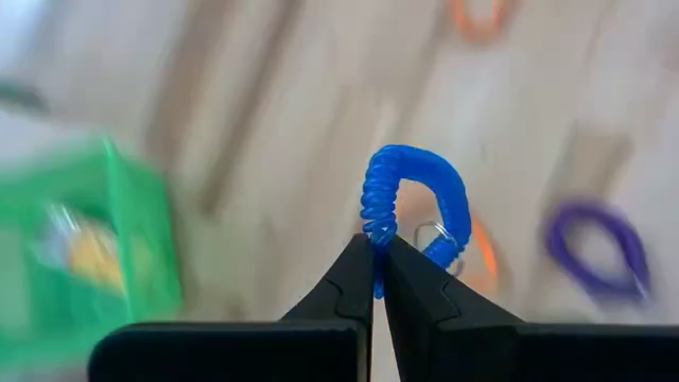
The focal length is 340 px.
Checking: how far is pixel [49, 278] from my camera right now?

Estimated at 24 cm.

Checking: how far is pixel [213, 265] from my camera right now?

Estimated at 23 cm.

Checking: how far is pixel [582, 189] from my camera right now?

Estimated at 19 cm.

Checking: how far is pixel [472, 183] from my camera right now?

Estimated at 20 cm.

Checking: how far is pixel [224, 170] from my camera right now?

Estimated at 23 cm.

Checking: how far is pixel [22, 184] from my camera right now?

Estimated at 22 cm.

